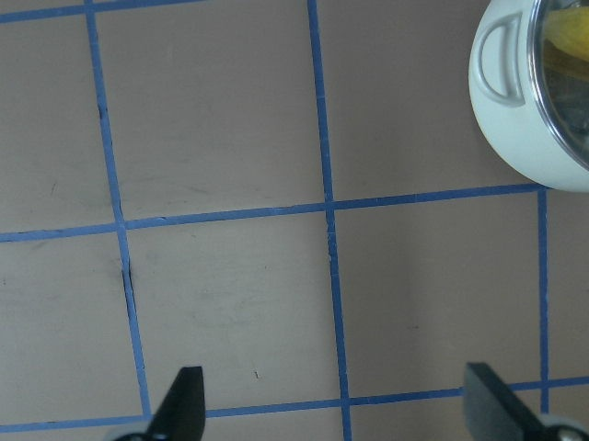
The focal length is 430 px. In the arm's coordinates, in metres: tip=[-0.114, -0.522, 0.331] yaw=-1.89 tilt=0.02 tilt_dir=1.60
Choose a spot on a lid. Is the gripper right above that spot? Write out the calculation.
Lid: pixel (559, 27)
Where the gripper would land: (312, 240)
Error right in the image ≈ 0.223 m
Error up in the image ≈ 0.206 m
Image right, in the arm's axes = (cos(yaw), sin(yaw)) = (cos(-1.89), sin(-1.89)) = (-0.314, -0.949)
Image up, in the arm's axes = (-sin(yaw), cos(yaw)) = (0.949, -0.314)
Move = error right * image right + error up * image up = 0.223 * (-0.314, -0.949) + 0.206 * (0.949, -0.314) = (0.125, -0.276) m
Target = tip + move = (-0.114, -0.522) + (0.125, -0.276) = (0.011, -0.798) m
Distance to move = sqrt(0.125^2 + (-0.276)^2) = 0.303 m
Lined up (within 0.02 m)? 0.303 >= 0.02, so no
